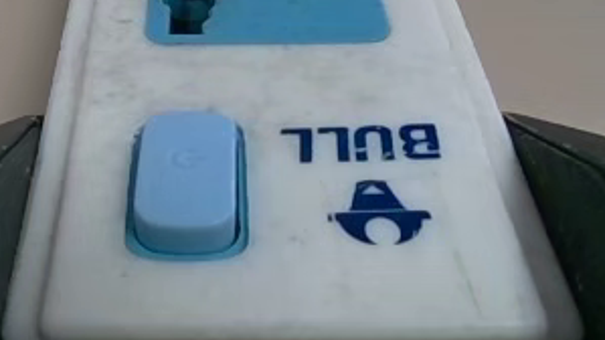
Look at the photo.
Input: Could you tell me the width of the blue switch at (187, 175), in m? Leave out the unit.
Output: 0.011
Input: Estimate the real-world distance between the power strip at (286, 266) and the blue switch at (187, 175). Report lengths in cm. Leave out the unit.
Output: 1.4
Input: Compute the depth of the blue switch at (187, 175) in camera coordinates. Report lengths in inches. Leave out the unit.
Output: 3.3
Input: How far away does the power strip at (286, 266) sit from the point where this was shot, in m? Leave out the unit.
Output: 0.080
